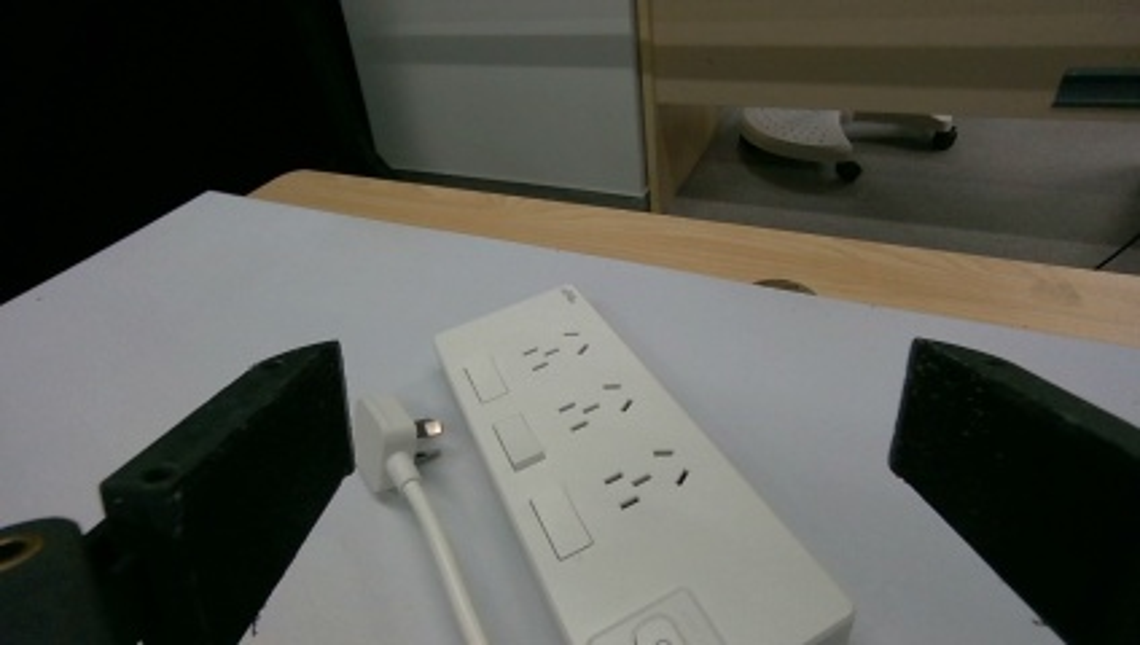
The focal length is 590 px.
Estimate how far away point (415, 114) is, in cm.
163.2
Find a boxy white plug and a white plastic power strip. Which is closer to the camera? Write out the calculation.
Boxy white plug: at (393, 436), depth ≈ 25.1 cm
White plastic power strip: at (670, 563), depth ≈ 20.0 cm
Compare the depths: 20.0 < 25.1
Answer: white plastic power strip
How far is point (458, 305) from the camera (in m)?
0.38
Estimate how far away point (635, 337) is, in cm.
33.1
